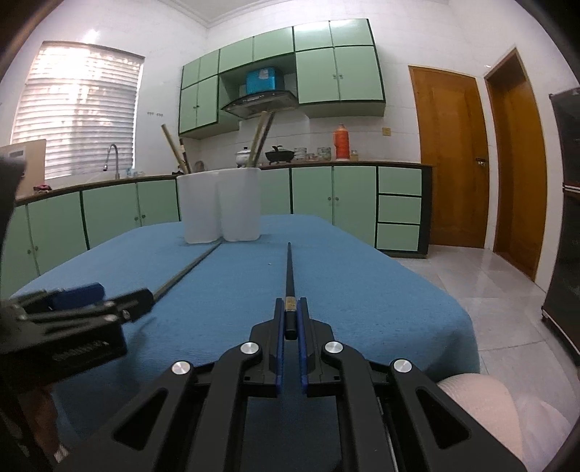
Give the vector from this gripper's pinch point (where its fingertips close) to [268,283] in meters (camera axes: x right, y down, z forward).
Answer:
(-0.021, -0.003, 0.076)

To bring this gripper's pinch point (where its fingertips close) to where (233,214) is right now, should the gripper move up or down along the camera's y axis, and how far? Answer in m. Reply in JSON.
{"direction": "up", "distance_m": 0.091}

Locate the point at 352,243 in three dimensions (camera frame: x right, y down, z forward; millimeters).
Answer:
(95, -6, 329)

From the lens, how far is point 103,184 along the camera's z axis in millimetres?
1079

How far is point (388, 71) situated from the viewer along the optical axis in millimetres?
1684

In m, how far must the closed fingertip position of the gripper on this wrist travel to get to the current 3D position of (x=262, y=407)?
0.060

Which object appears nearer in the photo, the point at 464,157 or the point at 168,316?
the point at 168,316

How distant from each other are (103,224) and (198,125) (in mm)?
1615

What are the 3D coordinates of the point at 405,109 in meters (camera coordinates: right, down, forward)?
(1.206, -1.449, 1.775)

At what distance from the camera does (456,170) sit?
1.769 metres

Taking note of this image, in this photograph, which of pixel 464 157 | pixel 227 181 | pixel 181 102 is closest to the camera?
pixel 227 181

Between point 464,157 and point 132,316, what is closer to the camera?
point 132,316

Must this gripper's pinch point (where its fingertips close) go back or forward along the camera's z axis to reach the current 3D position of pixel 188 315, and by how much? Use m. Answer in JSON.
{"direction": "forward", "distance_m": 0.021}

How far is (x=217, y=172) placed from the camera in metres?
0.341

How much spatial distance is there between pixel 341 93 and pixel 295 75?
0.913m

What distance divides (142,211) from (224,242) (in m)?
1.502

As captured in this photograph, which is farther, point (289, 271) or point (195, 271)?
point (195, 271)

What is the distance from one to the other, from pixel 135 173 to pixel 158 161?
0.363 m

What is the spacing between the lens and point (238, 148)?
2.526 meters

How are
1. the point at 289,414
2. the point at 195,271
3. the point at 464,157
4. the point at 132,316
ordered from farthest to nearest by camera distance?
the point at 464,157 > the point at 195,271 > the point at 132,316 > the point at 289,414

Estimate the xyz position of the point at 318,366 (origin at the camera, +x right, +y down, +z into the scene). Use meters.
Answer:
(0.010, 0.042, 0.071)

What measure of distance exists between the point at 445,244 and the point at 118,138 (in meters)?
3.582

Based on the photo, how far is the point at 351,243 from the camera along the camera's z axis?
32.9 centimetres

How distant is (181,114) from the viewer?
2155mm

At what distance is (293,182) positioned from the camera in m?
1.859

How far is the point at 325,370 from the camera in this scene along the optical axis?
0.070 m

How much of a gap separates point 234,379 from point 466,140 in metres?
2.743
